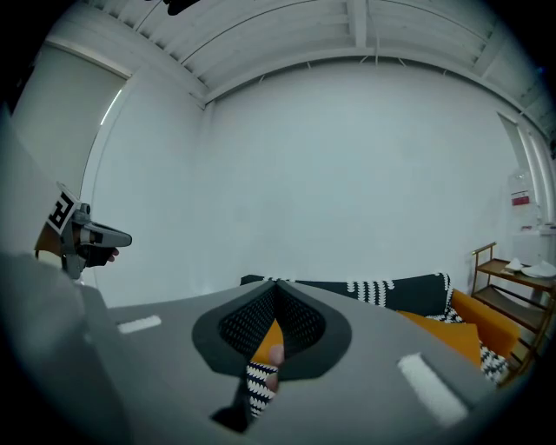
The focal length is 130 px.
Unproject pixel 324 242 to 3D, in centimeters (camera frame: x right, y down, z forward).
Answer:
(29.5, 15.9, 82.9)

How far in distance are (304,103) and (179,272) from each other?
1.919 meters

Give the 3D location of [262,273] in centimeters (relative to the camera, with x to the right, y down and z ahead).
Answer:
(-12.8, 42.2, 96.7)

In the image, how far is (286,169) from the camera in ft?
3.116

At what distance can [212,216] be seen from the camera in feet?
3.865

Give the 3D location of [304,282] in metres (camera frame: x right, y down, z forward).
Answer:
(0.171, 0.433, 0.840)

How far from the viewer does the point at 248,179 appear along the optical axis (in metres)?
1.063

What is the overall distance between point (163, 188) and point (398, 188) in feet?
6.032

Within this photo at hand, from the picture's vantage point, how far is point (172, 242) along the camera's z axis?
1.007 m

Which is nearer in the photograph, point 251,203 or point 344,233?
point 344,233

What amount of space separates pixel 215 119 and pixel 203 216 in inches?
47.26

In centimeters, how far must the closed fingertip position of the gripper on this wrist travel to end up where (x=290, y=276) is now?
86.8

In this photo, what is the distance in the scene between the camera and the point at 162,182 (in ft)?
3.058

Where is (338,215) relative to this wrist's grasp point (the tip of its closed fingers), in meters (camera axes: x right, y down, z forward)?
(0.388, -0.076, 0.701)

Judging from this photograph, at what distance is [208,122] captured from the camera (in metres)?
1.269

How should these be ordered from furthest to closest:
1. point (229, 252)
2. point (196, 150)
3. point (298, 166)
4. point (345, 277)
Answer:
point (196, 150)
point (229, 252)
point (298, 166)
point (345, 277)

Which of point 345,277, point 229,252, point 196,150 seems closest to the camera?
point 345,277

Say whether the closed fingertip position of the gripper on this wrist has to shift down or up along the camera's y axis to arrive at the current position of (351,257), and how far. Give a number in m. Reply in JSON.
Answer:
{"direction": "down", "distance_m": 0.197}

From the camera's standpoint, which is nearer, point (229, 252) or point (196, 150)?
point (229, 252)

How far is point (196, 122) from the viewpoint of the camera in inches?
48.56

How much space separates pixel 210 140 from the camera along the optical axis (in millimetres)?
1281

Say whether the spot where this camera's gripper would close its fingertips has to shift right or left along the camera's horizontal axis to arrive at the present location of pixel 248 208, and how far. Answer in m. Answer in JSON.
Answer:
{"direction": "left", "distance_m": 0.246}

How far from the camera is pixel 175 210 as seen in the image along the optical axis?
105.6 cm

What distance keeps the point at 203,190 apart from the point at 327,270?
1.348 m

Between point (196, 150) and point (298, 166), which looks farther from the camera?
point (196, 150)

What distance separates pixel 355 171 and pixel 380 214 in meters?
0.318

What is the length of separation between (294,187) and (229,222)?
627 mm
